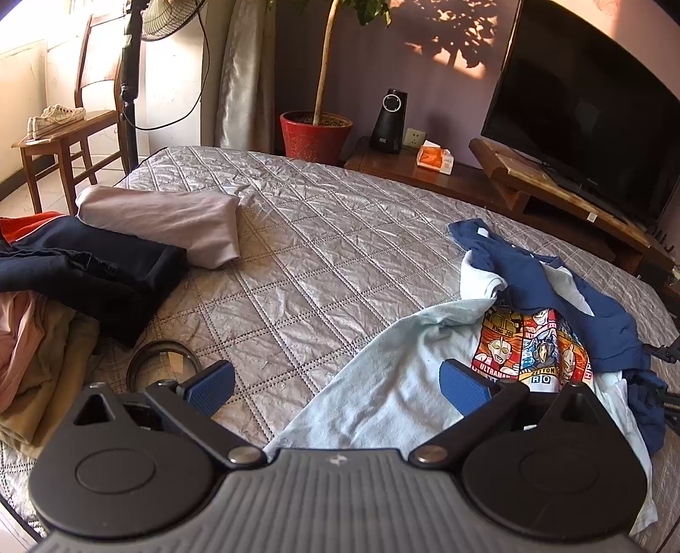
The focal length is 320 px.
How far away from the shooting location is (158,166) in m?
0.487

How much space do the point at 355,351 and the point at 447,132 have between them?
129.3cm

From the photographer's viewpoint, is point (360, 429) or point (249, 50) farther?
point (249, 50)

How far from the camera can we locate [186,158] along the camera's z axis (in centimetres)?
53.2

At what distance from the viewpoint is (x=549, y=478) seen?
4.3 cm

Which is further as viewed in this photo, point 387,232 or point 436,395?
point 387,232

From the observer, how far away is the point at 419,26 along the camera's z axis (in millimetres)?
935

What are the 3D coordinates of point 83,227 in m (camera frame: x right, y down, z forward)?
(-0.267, -0.061, 0.251)

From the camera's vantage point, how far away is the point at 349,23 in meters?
0.989

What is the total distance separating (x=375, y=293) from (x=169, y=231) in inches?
8.72

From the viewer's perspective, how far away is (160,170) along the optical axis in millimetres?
476

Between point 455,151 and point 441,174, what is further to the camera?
point 455,151

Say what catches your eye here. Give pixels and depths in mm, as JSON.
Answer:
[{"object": "dark navy folded garment", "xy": [98, 277], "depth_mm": 186}, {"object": "grey folded garment", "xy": [169, 221], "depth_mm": 291}, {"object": "grey quilted bedspread", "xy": [306, 255], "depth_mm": 356}]

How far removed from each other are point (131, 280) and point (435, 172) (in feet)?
3.513

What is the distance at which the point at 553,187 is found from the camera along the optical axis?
0.857 meters

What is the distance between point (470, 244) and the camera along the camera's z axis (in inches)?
15.70

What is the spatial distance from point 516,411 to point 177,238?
310 mm

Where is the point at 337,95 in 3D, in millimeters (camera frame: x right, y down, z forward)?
(10, -833, 1210)
